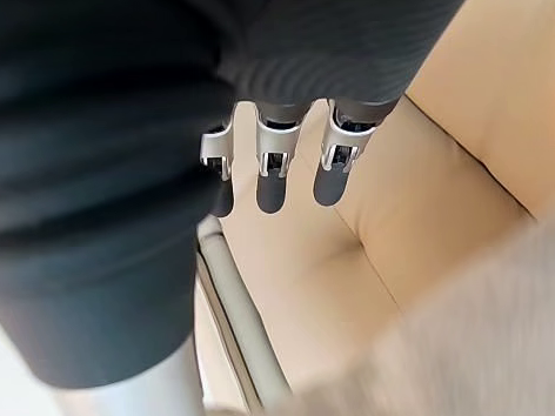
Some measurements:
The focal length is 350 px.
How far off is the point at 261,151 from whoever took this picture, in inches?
Roughly 6.6 inches.
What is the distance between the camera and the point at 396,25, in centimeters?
Roughly 7.5 centimeters.
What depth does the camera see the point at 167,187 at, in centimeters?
Roughly 5.9 centimeters.
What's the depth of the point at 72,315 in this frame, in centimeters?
Roughly 5.6 centimeters.
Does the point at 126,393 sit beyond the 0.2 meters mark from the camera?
No.
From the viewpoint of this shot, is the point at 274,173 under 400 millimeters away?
Yes.
